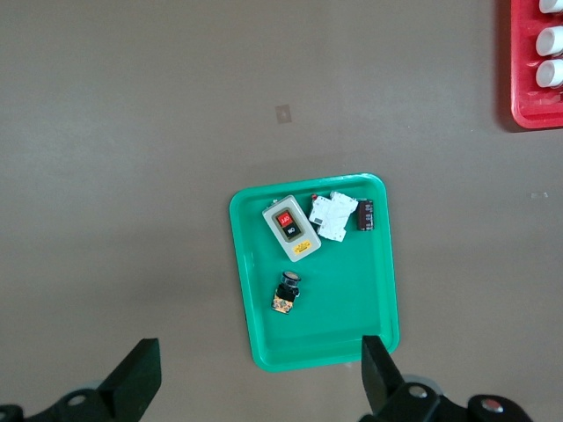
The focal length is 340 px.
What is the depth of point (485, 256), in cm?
61.2
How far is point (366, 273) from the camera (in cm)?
60.6
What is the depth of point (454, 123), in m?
0.578
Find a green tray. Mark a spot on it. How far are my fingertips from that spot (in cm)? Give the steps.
Where the fingertips would meet: at (262, 343), depth ≈ 16.4 cm
Green tray: at (347, 302), depth ≈ 61.3 cm
Forward = object depth - fingertip depth = 61.3 - 16.4 = 44.9 cm
Right of the fingertips ≈ 12.3 cm
Down from the fingertips ≈ 9.6 cm
Total distance = √(forward² + right² + down²) = √(44.9² + 12.3² + 9.6²) = 47.5 cm
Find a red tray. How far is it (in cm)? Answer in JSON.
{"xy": [537, 105], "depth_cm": 57.6}
